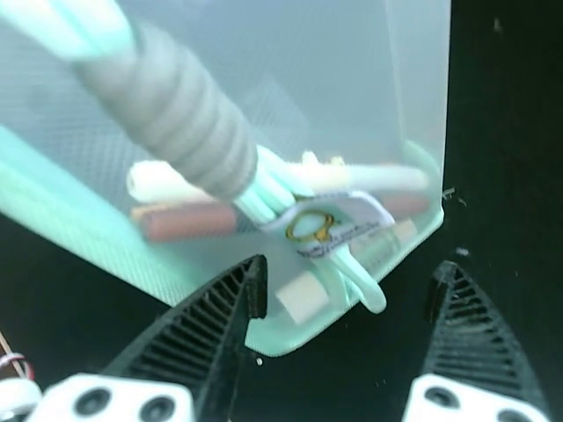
Depth of the spot at pixel (552, 382) from the viewer? No need to be exact.
=> From the viewpoint of this photo, the spot at pixel (552, 382) is 8 inches away.
What is the distance between the camera and the spot at pixel (409, 316)? No need to be exact.
=> Measured from the camera, the spot at pixel (409, 316) is 9 inches away.
In this picture, how far from the camera is the spot at pixel (494, 297)? No need to be exact.
=> The distance from the camera to the spot at pixel (494, 297) is 9 inches.
What's the distance to the spot at pixel (536, 253) from the camera position? No need to be exact.
=> From the lens, the spot at pixel (536, 253) is about 9 inches away.
Is the camera closer to the spot at pixel (261, 303) than to the spot at pixel (502, 174)? (yes/no)
=> yes
